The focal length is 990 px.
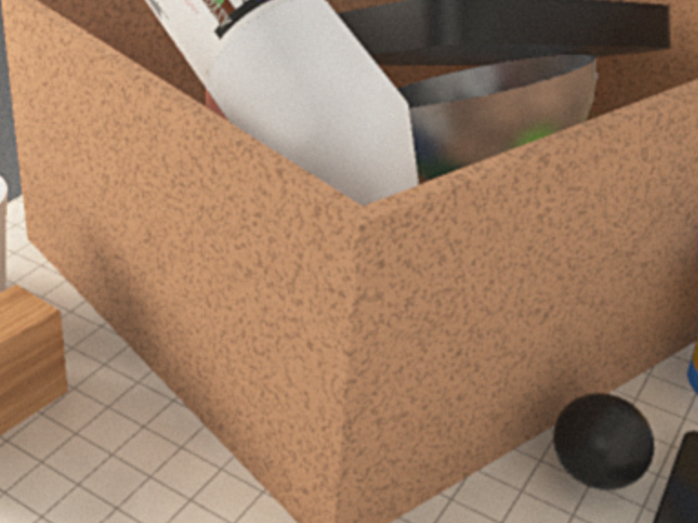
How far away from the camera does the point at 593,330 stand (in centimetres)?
65.6

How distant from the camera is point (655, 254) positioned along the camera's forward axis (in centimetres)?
66.2

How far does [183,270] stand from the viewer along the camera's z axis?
605 mm

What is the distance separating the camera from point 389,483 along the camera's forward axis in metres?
0.578

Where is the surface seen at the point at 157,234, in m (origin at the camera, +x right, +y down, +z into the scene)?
(-0.121, -0.017, 0.616)

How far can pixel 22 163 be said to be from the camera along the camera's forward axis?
768mm

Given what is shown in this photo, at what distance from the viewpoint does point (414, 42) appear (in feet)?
2.371

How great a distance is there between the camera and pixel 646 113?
573 mm

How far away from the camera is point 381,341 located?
0.507 m

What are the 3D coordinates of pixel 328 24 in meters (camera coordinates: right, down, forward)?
(-0.011, -0.133, 0.552)

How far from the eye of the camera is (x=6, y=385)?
60.9 centimetres
